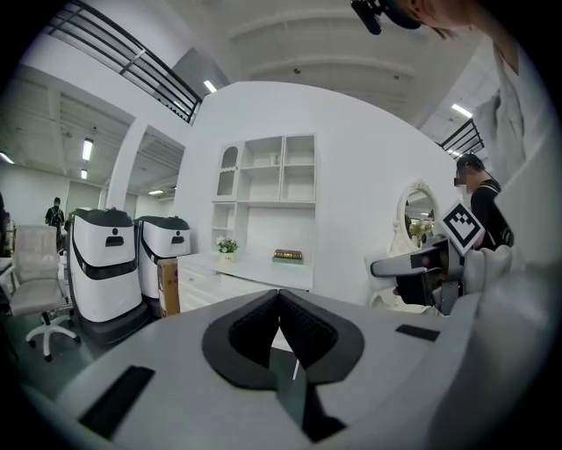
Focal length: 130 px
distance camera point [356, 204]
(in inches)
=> 44 in
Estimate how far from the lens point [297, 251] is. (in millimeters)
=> 1143 mm
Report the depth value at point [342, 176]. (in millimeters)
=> 1170 mm
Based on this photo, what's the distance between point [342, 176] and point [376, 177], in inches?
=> 13 in
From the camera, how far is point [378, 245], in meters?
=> 1.05 m
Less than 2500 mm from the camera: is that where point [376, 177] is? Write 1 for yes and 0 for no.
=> 1
